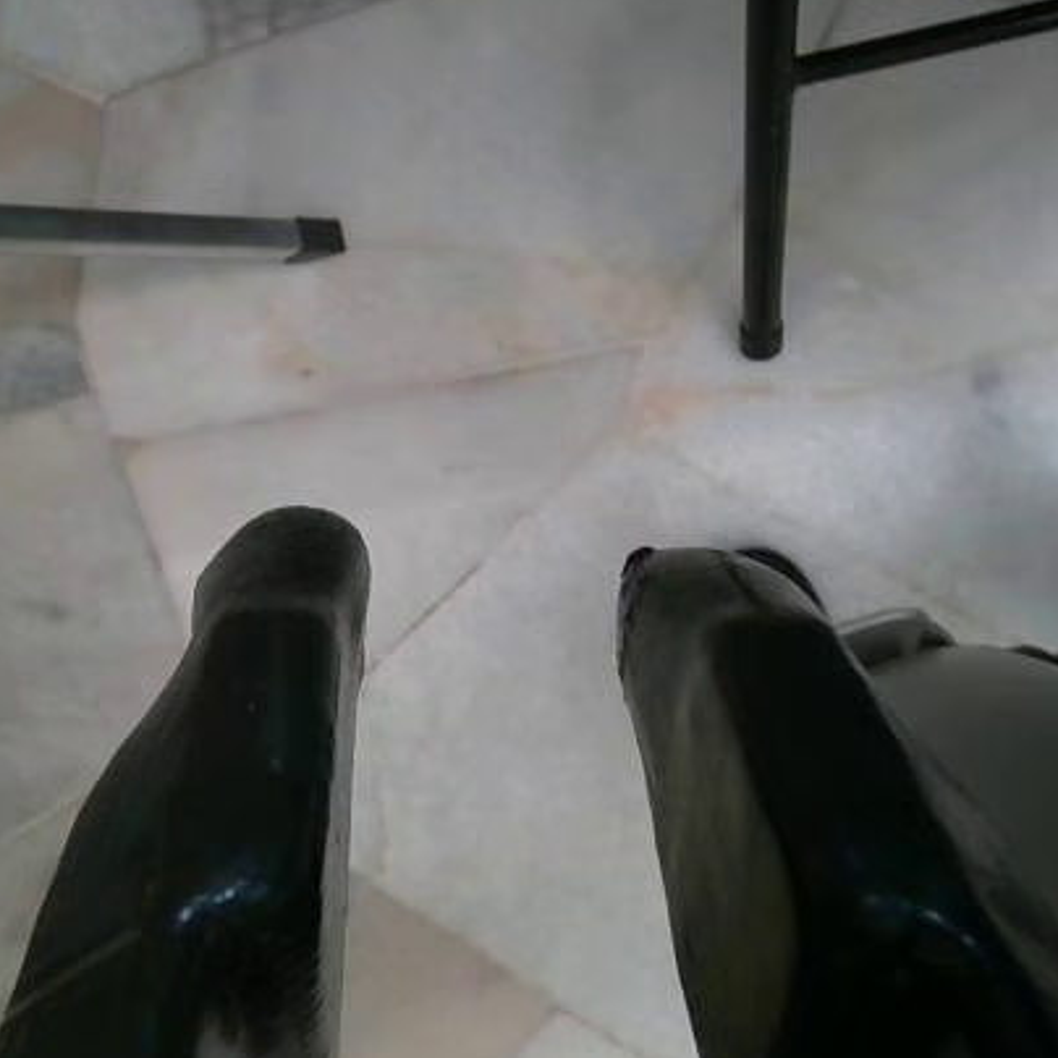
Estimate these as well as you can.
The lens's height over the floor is 65.4 centimetres.
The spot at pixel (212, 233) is 8.8 centimetres above the floor.
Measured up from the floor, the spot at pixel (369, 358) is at 0.0 centimetres.
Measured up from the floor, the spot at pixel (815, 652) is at 57.7 centimetres.
